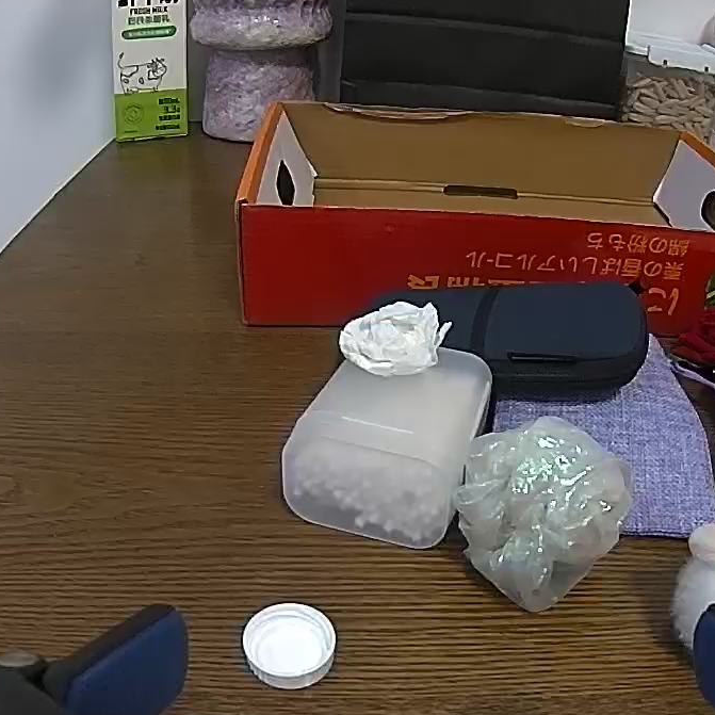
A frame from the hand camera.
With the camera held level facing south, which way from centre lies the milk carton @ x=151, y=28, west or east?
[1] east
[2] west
1
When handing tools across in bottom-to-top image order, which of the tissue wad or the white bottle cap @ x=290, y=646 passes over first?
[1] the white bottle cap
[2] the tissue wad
1
